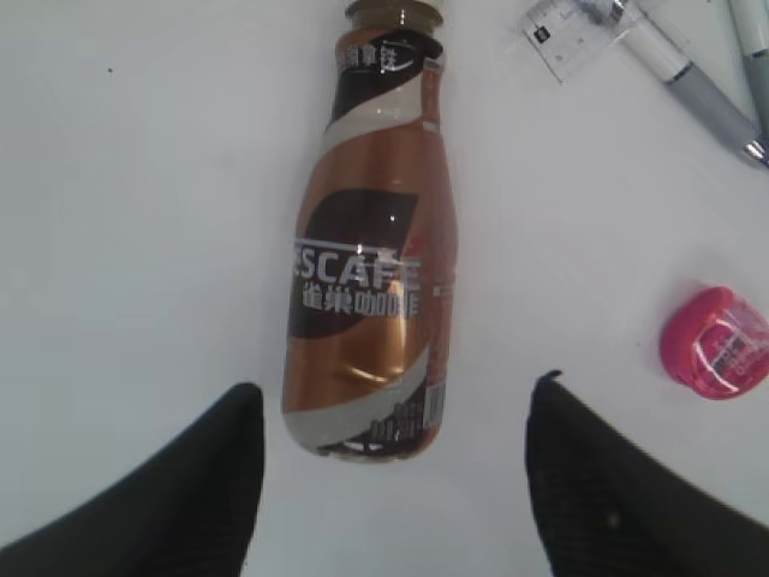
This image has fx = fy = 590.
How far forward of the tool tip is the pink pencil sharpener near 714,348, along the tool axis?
Approx. 10.8 centimetres
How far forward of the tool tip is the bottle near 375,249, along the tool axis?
Approx. 7.2 centimetres
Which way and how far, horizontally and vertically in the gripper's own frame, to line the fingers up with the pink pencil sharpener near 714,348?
12.6 centimetres right / 4.1 centimetres down
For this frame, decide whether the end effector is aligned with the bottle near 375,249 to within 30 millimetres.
Yes
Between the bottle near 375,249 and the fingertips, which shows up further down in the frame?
The fingertips
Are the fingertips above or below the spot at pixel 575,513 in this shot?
Above
